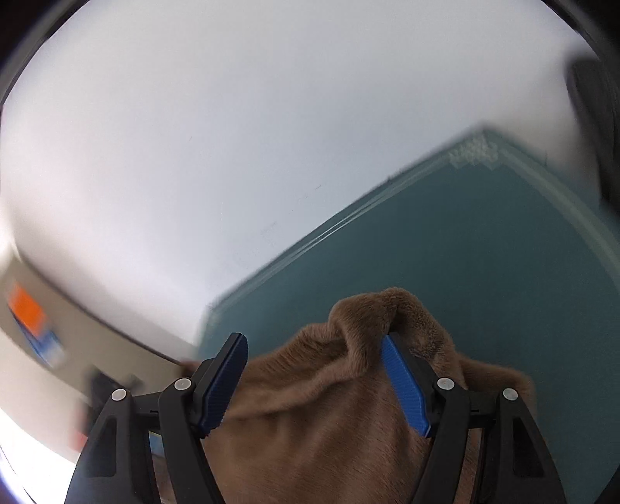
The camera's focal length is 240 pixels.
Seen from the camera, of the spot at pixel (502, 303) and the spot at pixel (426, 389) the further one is the spot at pixel (502, 303).
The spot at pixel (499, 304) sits 5 in from the camera.
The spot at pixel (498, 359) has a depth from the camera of 4 in.
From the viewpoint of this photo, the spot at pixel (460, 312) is 6 in away.
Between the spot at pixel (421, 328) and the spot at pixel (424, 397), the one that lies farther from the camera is the spot at pixel (421, 328).
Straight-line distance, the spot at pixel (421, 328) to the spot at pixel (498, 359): 3 in.
